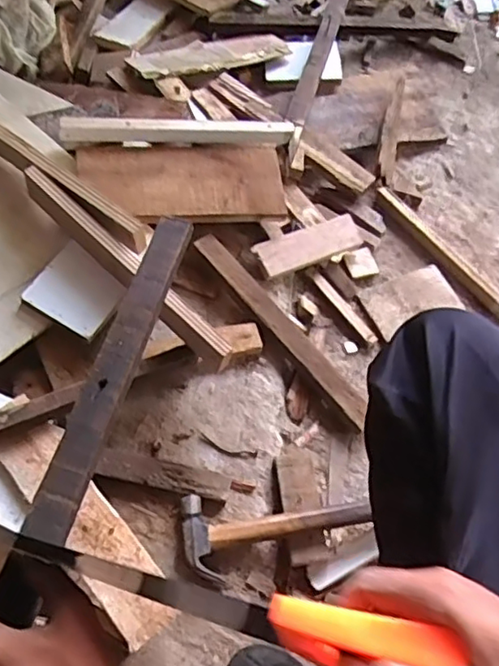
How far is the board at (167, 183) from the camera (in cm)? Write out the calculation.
Edge pixels: (79, 177), (281, 177)
Real span ~ 28.5 cm
Apparent span = 281 - 79 = 202 px
Focal length ~ 610 px
Distance = focal length * real span / apparent span = 610 * 28.5 / 202 = 86.1 cm
